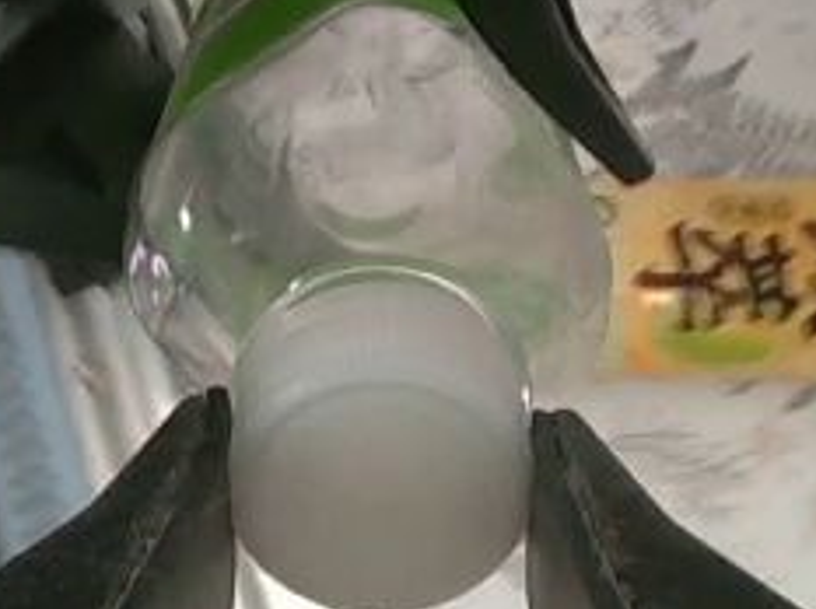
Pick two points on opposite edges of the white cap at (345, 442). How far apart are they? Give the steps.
Actual size ~ 2.9 cm
Endpoints: (232, 442), (527, 442)
Size in pixels = 527 - 232 = 295 px
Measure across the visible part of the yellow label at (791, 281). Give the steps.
Actual size ~ 5.9 cm
Endpoints: (791, 180), (791, 379)
Size in pixels = 379 - 180 = 199 px
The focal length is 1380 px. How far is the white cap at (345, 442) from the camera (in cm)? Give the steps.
Distance from the camera = focal length * actual size / size in pixels = 1380 * 2.9 / 295 = 13.6 cm
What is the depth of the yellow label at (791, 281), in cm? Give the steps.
Distance from the camera = focal length * actual size / size in pixels = 1380 * 5.9 / 199 = 40.9 cm
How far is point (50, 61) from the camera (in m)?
0.232
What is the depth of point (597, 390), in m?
0.461
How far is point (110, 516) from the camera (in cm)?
10.7
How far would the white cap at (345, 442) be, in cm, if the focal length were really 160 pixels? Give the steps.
Distance from the camera = focal length * actual size / size in pixels = 160 * 2.9 / 295 = 1.6 cm
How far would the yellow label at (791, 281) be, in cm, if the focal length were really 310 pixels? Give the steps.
Distance from the camera = focal length * actual size / size in pixels = 310 * 5.9 / 199 = 9.2 cm
